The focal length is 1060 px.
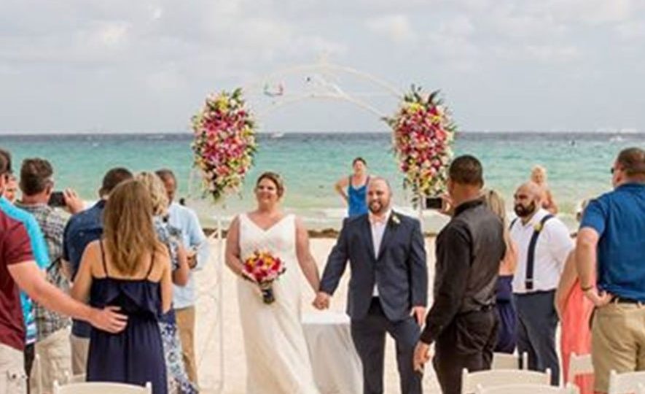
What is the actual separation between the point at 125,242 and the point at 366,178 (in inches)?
288

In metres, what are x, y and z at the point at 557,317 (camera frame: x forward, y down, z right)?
(6.97, 0.79, 1.54)

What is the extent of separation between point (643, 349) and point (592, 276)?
0.45 metres

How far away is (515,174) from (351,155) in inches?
658

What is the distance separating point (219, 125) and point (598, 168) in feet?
145

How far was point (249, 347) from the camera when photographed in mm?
7527

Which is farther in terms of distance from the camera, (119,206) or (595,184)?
(595,184)

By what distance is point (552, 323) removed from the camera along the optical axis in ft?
23.1

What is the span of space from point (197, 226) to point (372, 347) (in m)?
1.46

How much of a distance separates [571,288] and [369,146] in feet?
220

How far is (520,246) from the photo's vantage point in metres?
7.08

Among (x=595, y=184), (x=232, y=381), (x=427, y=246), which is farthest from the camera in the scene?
(x=595, y=184)

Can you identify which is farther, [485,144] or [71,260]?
[485,144]

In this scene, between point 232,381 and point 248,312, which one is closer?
point 248,312

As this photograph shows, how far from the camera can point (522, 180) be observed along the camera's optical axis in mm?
43375

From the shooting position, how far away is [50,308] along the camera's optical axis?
462 centimetres

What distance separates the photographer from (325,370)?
7.85 metres

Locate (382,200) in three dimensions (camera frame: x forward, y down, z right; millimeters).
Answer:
(6941, 21, 390)

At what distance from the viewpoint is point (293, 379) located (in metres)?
7.46

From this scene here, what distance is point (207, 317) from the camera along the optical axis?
41.8 feet

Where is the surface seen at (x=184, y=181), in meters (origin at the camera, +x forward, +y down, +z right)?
(40.31, -0.59, -5.22)

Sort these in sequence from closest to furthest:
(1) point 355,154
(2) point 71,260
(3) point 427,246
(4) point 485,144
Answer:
(2) point 71,260 < (3) point 427,246 < (1) point 355,154 < (4) point 485,144

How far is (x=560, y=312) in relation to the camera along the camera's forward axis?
245 inches
